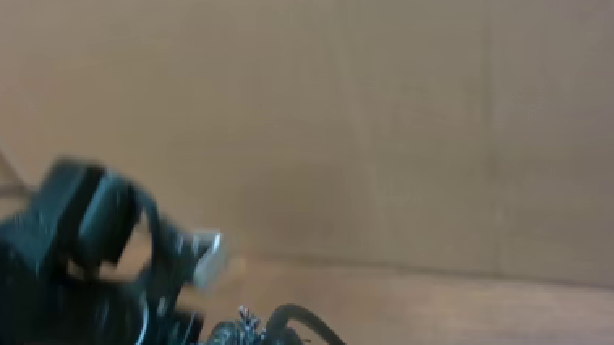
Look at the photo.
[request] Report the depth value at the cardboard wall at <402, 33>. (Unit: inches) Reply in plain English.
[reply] Somewhere near 19.9 in.
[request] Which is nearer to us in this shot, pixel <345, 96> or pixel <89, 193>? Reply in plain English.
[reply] Pixel <89, 193> is in front.
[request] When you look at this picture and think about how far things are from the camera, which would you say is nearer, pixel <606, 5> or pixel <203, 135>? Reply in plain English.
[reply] Pixel <606, 5> is closest.
